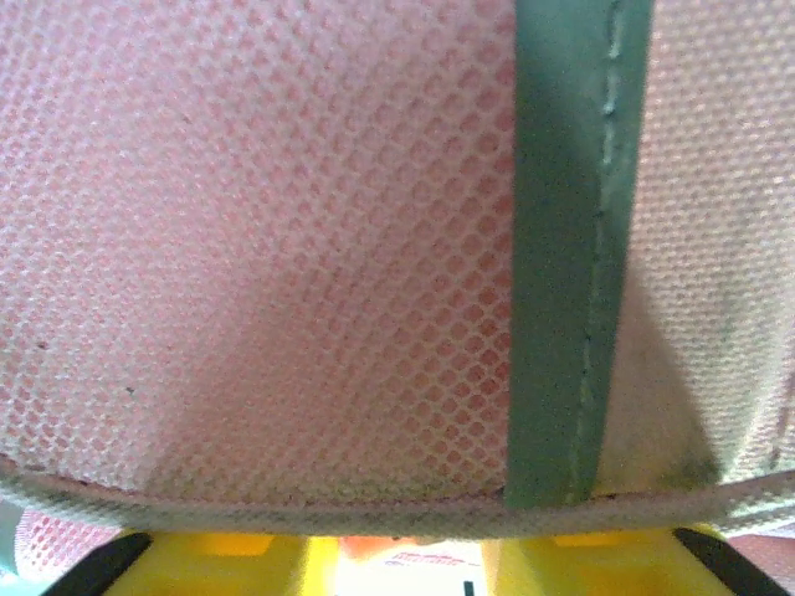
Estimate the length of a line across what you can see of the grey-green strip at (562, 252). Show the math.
Physical size ≈ 1.3 cm
Edge pixels: (514, 252), (627, 254)
Size in the image = √((627 − 514)² + (254 − 252)²) = 113 px
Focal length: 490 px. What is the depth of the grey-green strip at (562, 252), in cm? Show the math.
Distance from the camera = focal length × physical size ÷ size in the image = 490 × 1.3 ÷ 113 = 5.6 cm
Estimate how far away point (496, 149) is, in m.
0.055
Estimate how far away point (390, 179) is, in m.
0.056
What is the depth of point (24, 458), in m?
0.068
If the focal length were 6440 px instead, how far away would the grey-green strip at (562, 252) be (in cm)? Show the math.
Distance from the camera = focal length × physical size ÷ size in the image = 6440 × 1.3 ÷ 113 = 74.1 cm
